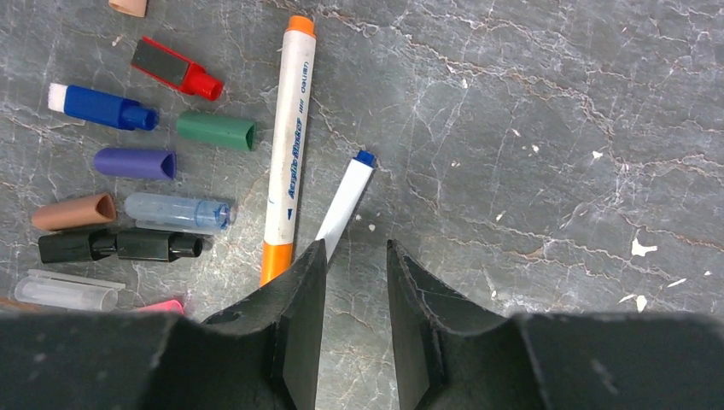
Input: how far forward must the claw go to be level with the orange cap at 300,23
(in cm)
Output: 6.6 cm
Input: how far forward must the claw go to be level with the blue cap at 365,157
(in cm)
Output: 3.4 cm
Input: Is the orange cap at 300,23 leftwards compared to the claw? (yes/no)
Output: yes
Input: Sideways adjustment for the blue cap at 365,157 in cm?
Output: 0.4 cm right
